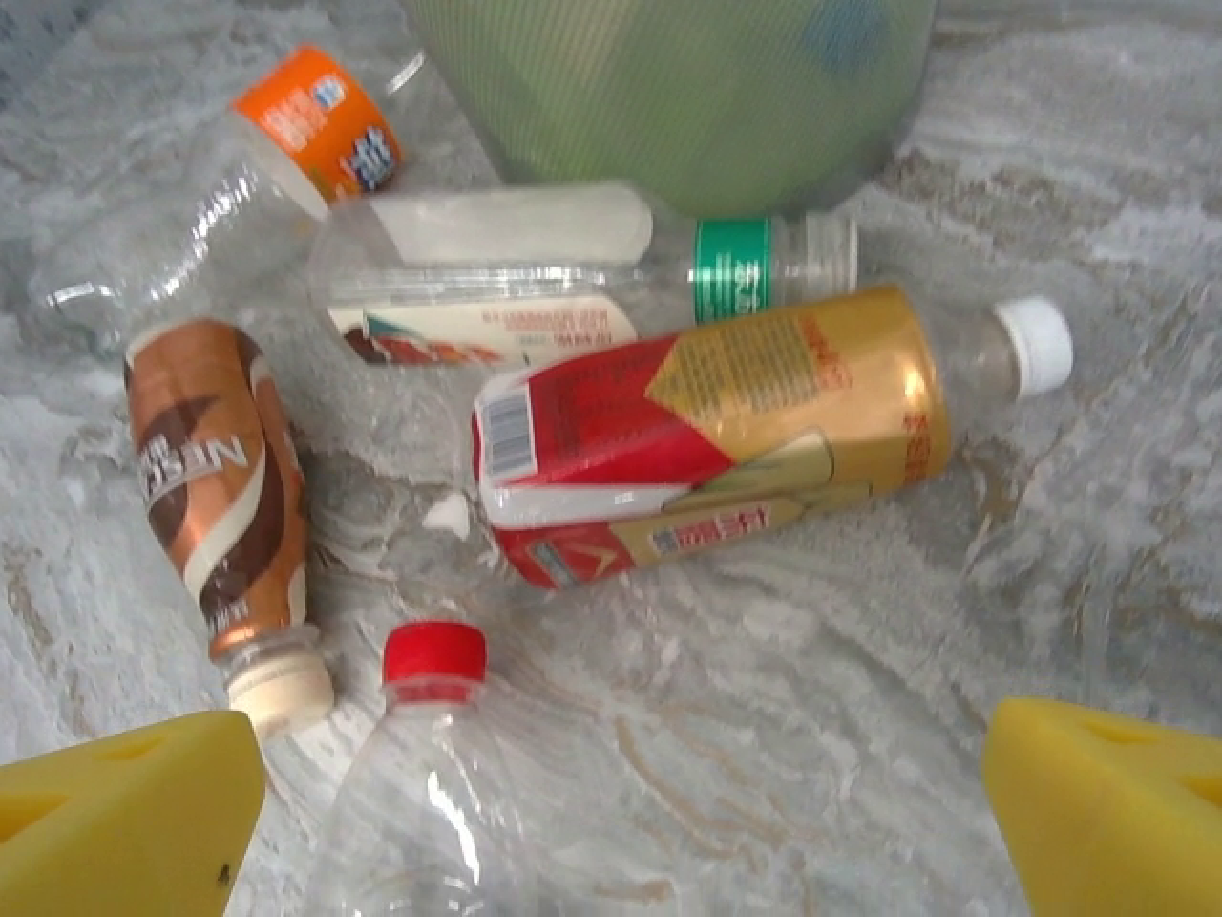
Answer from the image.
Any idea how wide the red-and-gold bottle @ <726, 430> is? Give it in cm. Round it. My estimate is 6 centimetres.
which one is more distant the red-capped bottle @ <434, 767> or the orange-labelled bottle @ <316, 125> Probably the orange-labelled bottle.
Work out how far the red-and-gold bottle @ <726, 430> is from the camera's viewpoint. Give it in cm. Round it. Roughly 21 centimetres from the viewpoint.
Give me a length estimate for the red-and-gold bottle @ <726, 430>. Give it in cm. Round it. Best guess, 18 centimetres.
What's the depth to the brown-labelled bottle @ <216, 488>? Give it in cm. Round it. It's 26 centimetres away.
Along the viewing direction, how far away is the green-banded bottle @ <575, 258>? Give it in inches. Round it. I'd estimate 11 inches.
